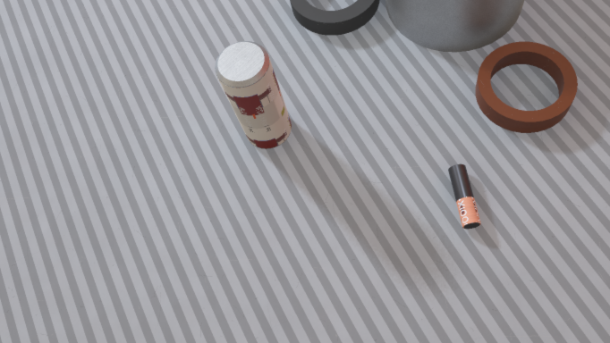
> Camera distance of the battery @ (464, 196)?
59.3 cm
> Camera distance of pixel (225, 124)?
69.2 cm
> Camera distance of the can @ (254, 93)?
56.6 cm
> Camera distance of pixel (446, 11)?
62.5 cm
> Camera distance of pixel (426, 112)?
66.0 cm
